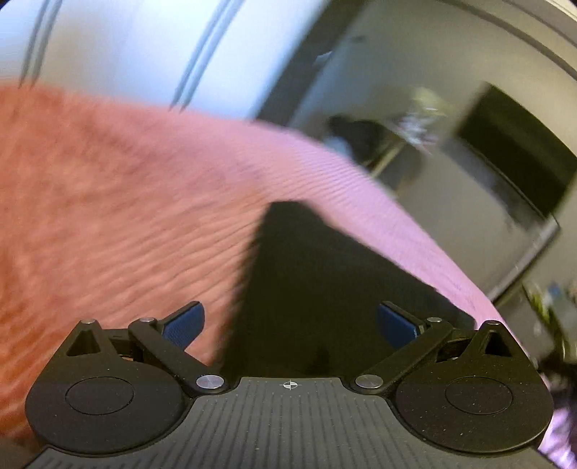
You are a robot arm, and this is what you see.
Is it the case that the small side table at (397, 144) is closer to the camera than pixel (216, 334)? No.
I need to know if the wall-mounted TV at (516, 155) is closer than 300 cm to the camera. Yes.
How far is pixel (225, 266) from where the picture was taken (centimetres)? Roughly 24.9 cm.
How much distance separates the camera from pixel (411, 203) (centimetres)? Roughly 205.5 cm.
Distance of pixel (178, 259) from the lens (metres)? 0.225 m or so.
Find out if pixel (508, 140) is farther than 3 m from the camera No.
